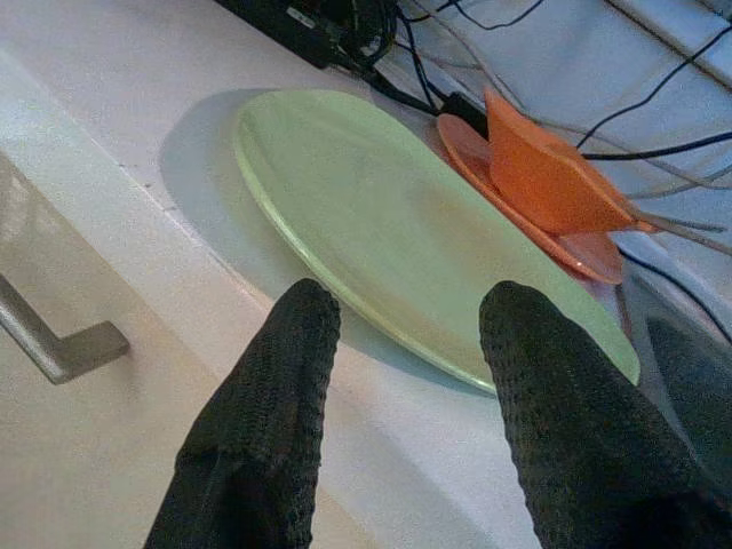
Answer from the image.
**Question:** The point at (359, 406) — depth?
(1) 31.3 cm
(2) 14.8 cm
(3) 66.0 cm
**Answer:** 2

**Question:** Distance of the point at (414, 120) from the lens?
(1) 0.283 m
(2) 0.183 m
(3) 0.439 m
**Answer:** 3

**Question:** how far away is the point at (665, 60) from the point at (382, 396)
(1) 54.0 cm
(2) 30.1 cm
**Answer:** 1

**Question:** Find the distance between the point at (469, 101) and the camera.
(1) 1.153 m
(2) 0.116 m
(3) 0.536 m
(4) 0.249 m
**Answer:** 3

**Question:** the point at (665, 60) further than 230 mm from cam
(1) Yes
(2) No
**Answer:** 1

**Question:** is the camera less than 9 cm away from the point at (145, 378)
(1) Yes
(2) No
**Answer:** 2

